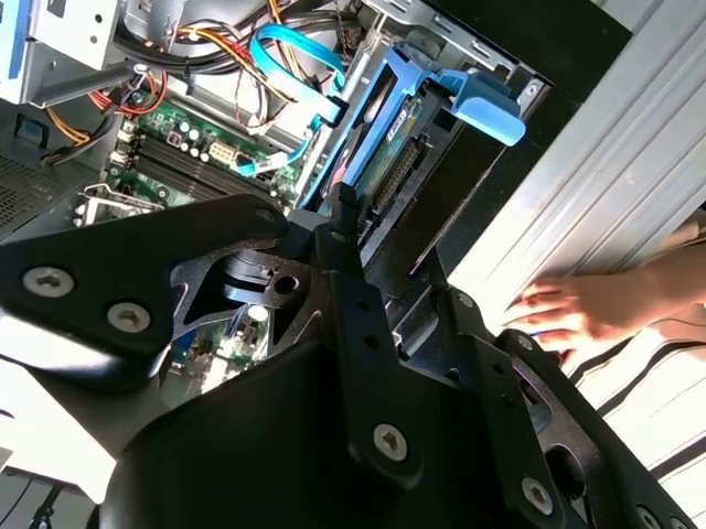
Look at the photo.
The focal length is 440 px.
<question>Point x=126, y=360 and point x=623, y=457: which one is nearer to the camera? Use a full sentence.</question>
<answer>From the camera's viewpoint, the closer of point x=126, y=360 and point x=623, y=457 is point x=126, y=360.</answer>
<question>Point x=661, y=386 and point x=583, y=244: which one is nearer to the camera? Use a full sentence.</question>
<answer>From the camera's viewpoint, the closer of point x=661, y=386 and point x=583, y=244 is point x=583, y=244.</answer>
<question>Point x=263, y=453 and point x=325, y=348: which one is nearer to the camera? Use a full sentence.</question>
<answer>From the camera's viewpoint, the closer of point x=263, y=453 and point x=325, y=348 is point x=263, y=453.</answer>
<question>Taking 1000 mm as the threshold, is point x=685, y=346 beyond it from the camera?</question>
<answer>No.</answer>
